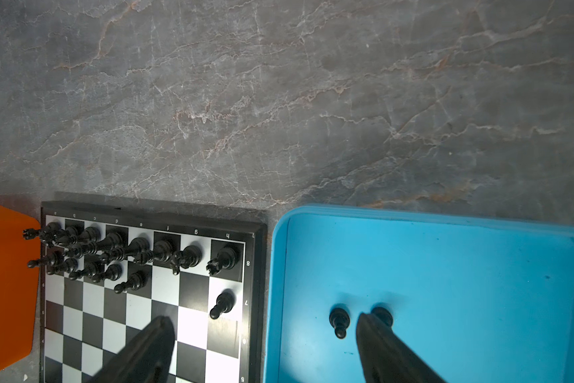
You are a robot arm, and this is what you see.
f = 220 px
Input: Is the blue tray @ column 482, row 286 closer to the image's left edge than to its right edge?
Output: no
Input: Which way should the gripper move sideways to bump into the black pawn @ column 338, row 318, right or left, from the camera's view?
Output: right
Input: A card covers exactly one half of the image, right or left. Which half must it be if the part of the blue tray @ column 482, row 286 is showing?
Output: left
Input: Scanning sideways across the image, starting from which edge, right or left, would the board @ column 92, row 319 turn up sooner?
Output: left
Input: In a 180-degree rotated copy of this photo, is the gripper to the left of the black pawn?
Output: no
